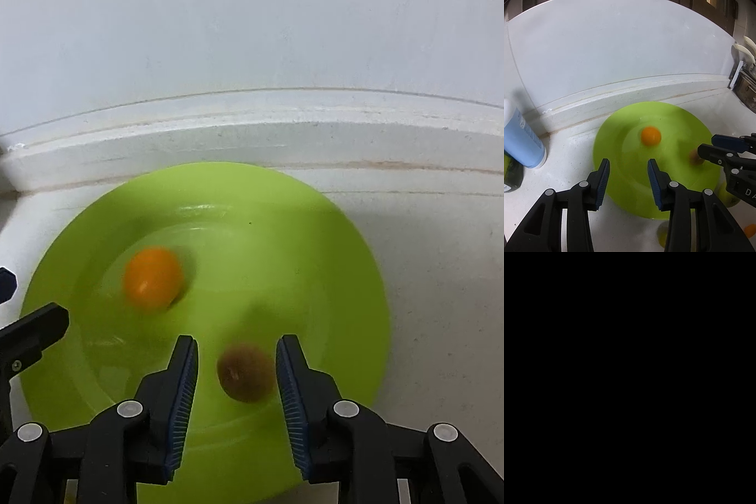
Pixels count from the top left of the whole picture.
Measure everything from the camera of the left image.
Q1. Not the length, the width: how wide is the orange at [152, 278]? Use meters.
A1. Approximately 0.035 meters.

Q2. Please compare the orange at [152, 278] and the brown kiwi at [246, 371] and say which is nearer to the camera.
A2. The brown kiwi is closest.

